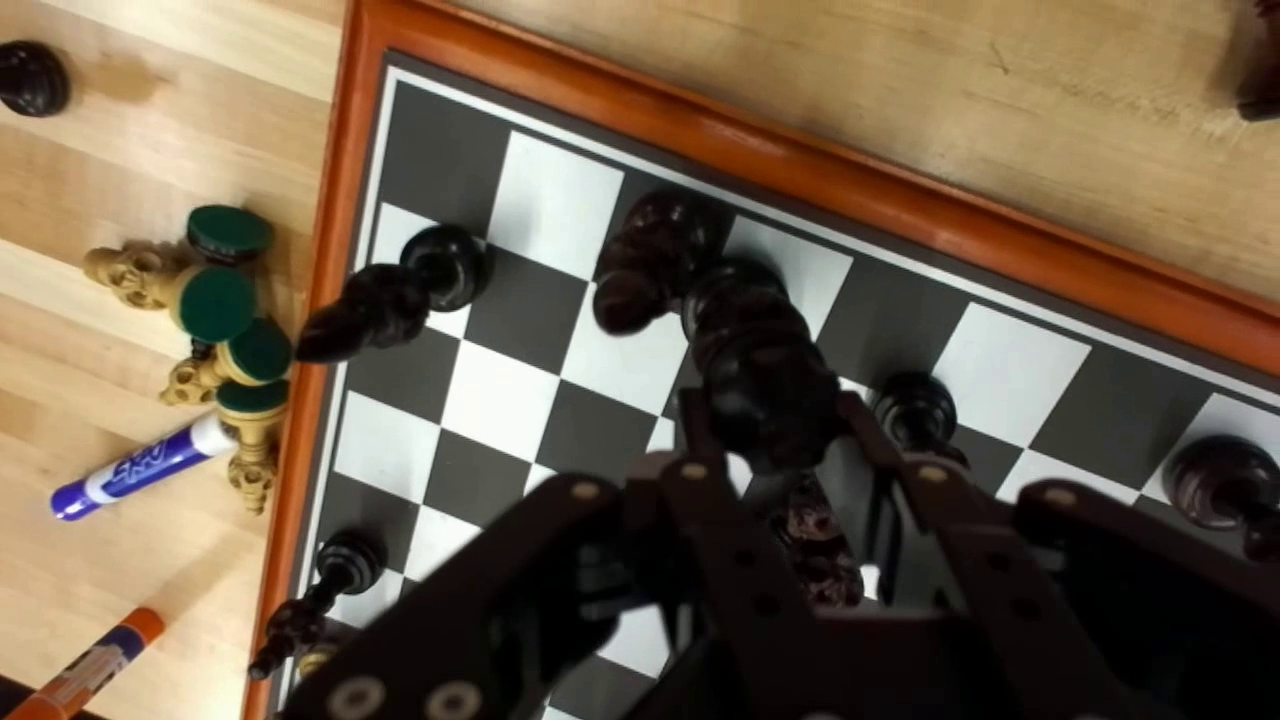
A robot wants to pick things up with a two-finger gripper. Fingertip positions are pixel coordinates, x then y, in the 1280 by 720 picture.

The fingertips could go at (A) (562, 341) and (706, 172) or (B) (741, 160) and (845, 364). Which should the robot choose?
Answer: A

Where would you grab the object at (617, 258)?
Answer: [[575, 336], [710, 196]]

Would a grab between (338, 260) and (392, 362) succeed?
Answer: Yes

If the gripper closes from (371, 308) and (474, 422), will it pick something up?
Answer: No

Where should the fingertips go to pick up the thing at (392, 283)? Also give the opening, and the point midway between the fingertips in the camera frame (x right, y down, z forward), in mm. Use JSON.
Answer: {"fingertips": [[343, 378], [408, 245]], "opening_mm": 50, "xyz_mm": [-77, -13, 212]}

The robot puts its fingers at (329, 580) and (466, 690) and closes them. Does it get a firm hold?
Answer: No

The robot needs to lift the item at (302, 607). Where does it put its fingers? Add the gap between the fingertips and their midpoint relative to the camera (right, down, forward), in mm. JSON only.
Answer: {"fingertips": [[242, 557], [376, 665]], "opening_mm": 67, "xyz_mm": [-129, 98, 286]}

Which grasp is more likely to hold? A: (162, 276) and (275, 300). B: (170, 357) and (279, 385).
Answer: A

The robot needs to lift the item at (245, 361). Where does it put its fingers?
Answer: [[161, 310], [282, 294]]

